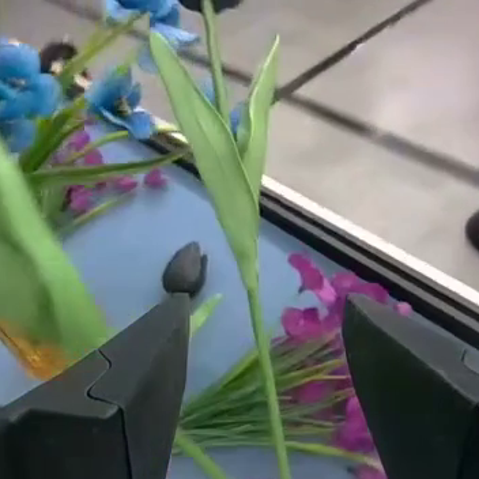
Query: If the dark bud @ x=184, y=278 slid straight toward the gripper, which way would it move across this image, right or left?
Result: Right
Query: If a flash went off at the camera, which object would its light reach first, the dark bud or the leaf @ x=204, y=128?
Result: The leaf
